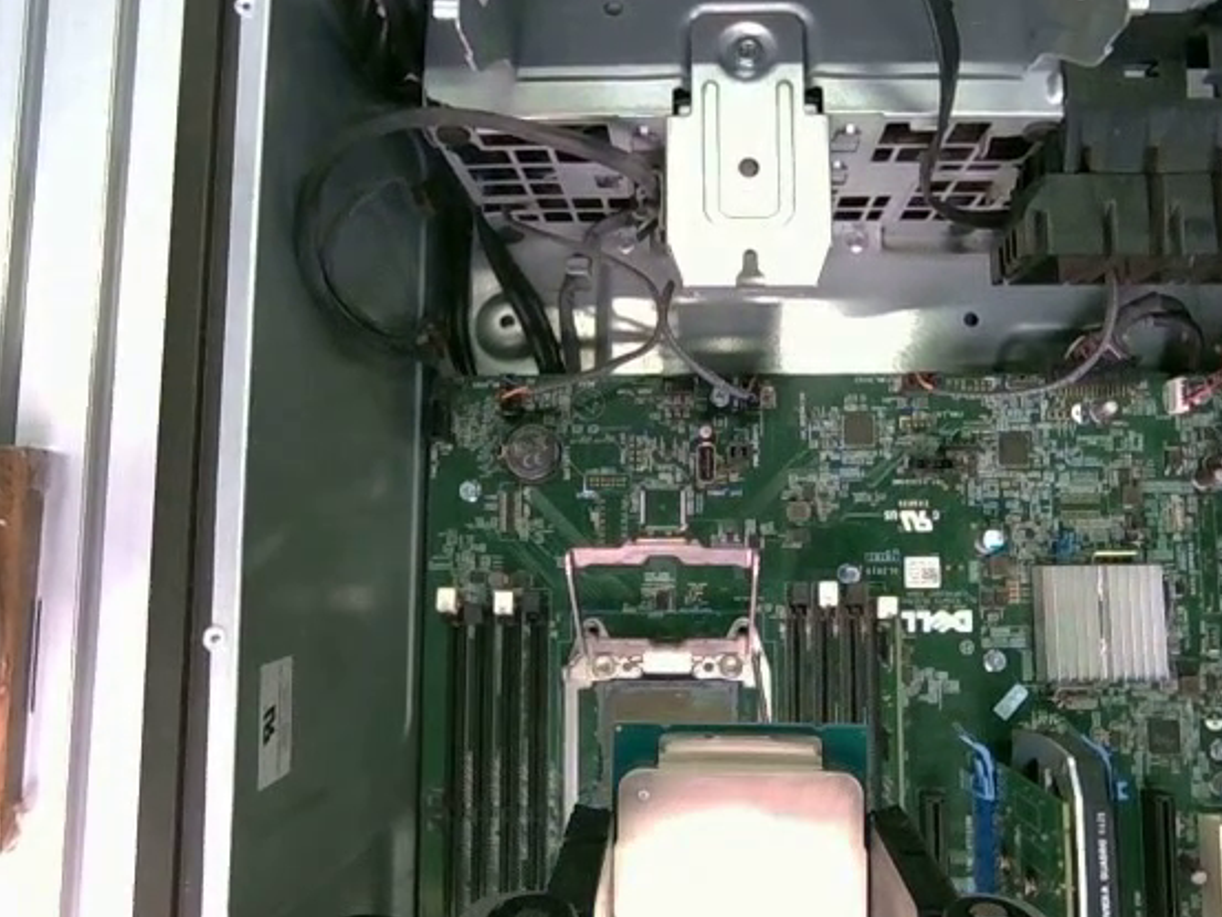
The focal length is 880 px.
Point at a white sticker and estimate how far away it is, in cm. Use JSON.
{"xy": [277, 728], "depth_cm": 21.7}
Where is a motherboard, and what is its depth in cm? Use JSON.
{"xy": [953, 504], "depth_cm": 32.7}
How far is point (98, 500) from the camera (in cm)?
35.0
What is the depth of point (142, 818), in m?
0.172
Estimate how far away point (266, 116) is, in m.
0.190
